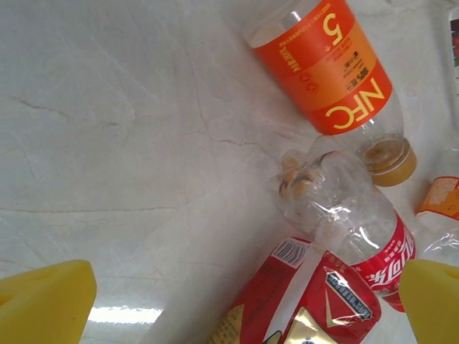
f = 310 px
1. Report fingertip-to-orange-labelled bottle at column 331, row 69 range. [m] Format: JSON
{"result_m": 0.12}
